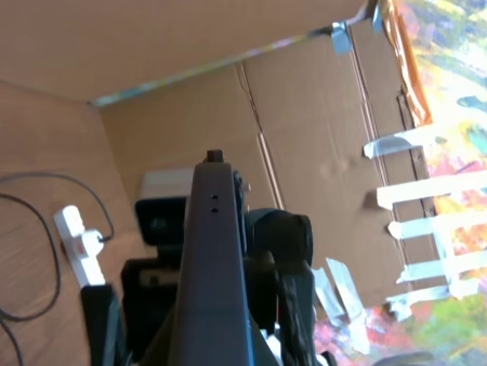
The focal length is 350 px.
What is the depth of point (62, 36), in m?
0.548
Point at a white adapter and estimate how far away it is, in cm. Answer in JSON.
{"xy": [81, 239], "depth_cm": 67.0}
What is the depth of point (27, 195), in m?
0.620
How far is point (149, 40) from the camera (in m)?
0.670
